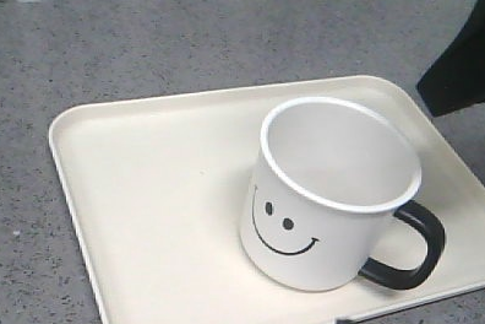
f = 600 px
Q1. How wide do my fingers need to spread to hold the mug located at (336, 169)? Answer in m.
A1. 0.093

